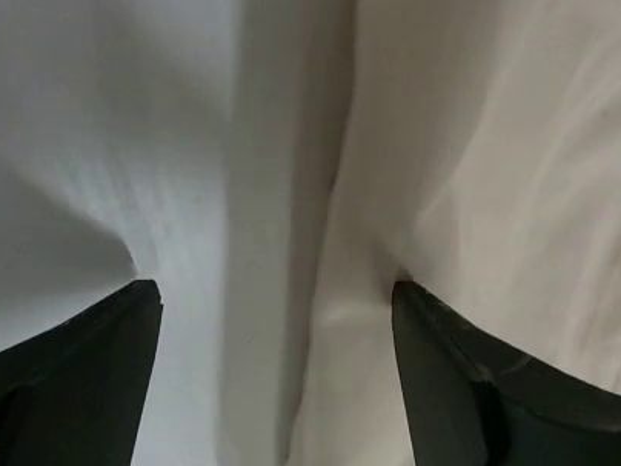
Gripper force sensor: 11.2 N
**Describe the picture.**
Two dark gripper fingers reach in from the bottom corners over wrinkled beige fabric on the right and a smooth pale grey surface on the left.

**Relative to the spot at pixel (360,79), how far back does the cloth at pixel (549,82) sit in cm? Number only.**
2.3

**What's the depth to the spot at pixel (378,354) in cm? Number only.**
17.4

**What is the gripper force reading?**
11.2 N

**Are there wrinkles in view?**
Yes, there are wrinkles on the right side.

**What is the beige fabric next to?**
A smooth pale grey surface

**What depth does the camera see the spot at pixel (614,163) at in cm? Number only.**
20.9

